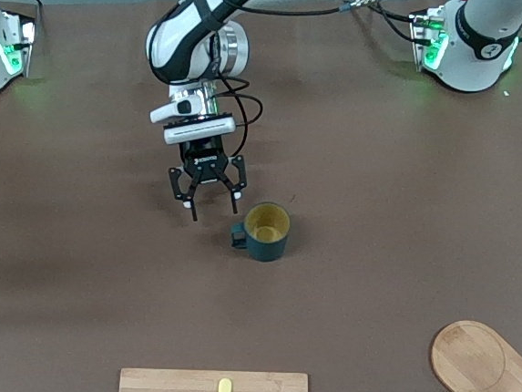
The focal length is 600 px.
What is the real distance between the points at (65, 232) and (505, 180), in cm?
88.2
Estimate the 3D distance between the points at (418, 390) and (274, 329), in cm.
27.3
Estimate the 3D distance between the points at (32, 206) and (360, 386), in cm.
72.0
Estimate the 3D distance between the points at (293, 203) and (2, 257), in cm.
58.0
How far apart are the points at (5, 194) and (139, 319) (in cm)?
38.7
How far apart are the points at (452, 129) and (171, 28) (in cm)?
65.3
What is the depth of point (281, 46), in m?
1.315
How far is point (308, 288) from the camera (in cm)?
113.0
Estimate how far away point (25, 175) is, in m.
1.227
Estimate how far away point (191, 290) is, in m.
1.134
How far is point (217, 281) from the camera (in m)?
1.137
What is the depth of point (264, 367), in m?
1.070
